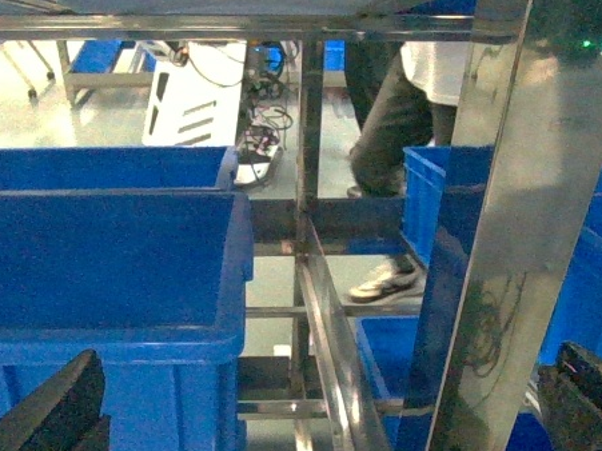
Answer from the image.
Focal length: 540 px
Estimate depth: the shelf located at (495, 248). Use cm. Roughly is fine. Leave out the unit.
19
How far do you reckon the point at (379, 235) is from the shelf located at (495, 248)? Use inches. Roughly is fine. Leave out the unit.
34
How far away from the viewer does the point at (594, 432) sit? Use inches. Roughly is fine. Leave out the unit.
4
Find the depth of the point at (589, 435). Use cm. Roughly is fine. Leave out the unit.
9
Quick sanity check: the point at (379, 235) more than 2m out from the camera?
No.
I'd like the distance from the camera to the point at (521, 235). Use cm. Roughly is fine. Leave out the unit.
19
